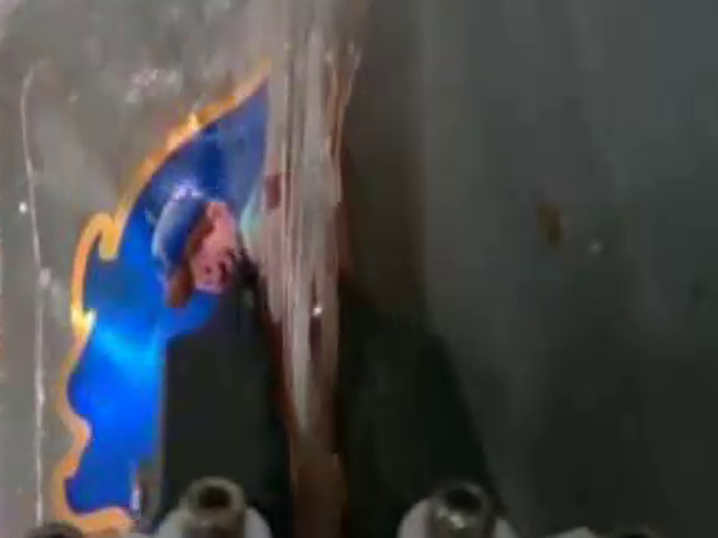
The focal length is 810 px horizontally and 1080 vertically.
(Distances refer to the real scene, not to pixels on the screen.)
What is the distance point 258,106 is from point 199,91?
1.7 centimetres

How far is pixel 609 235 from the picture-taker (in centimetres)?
12.4

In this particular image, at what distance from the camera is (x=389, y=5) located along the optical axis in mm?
154

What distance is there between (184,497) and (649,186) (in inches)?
2.88

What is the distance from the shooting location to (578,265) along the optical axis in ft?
0.411

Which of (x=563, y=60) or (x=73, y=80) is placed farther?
(x=73, y=80)

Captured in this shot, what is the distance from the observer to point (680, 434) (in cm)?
11.3

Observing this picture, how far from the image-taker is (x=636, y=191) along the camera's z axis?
0.402 ft

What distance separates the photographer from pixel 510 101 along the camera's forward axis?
136 millimetres

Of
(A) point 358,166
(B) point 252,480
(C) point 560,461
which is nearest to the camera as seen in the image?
(B) point 252,480

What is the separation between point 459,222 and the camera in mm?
137

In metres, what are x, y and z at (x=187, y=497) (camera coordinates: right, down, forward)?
(-0.019, 0.019, 0.089)

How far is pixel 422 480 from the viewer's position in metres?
0.098

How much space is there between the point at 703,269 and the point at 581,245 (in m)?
0.016

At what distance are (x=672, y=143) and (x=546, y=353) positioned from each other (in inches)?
1.08

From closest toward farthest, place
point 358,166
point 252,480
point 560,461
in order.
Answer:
point 252,480, point 560,461, point 358,166

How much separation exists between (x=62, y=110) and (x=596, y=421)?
0.358 ft

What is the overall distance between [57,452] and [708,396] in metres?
0.110

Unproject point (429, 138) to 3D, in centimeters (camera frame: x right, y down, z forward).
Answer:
(1.1, -1.7, 14.3)

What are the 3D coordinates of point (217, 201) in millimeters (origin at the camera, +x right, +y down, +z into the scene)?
(-24, -9, 137)

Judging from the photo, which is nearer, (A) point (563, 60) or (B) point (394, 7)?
(A) point (563, 60)

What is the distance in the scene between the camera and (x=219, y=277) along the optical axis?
131mm

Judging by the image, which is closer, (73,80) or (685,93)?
(685,93)
